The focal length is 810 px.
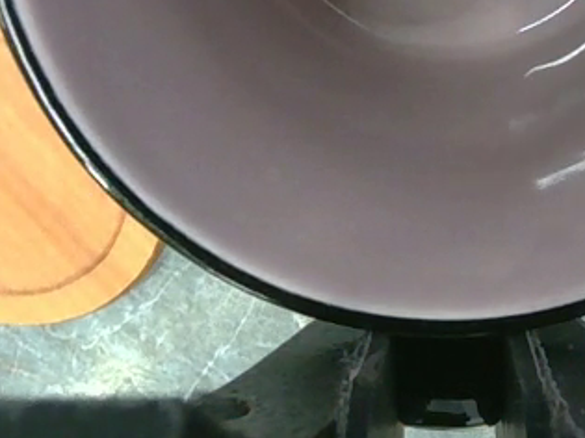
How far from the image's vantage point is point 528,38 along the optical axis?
0.120 metres

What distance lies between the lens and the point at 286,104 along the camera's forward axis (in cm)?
10.7

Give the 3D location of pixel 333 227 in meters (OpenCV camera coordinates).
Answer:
(0.005, 0.001, 0.097)

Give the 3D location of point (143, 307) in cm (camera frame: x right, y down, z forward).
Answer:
(-3.9, 2.4, 23.4)

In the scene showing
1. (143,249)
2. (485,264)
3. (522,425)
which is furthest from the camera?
(143,249)

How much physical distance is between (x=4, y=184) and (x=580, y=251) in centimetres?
16.8

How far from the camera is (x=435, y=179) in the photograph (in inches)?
4.02

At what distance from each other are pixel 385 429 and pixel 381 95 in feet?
0.171

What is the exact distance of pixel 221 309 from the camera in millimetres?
230

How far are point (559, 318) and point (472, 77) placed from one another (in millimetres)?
44

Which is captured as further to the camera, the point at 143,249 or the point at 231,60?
the point at 143,249

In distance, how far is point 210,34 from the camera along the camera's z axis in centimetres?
10.6

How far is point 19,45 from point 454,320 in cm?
5.4

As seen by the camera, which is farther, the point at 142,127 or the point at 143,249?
the point at 143,249

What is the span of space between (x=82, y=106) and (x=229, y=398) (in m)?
0.034

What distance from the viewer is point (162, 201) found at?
0.302 ft

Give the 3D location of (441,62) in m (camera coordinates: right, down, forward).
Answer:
(0.023, -0.024, 0.121)

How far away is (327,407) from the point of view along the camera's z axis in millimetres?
76

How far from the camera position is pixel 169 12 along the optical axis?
10.1cm

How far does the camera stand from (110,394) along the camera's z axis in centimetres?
24.8

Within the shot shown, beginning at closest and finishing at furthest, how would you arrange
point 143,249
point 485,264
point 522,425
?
point 522,425, point 485,264, point 143,249
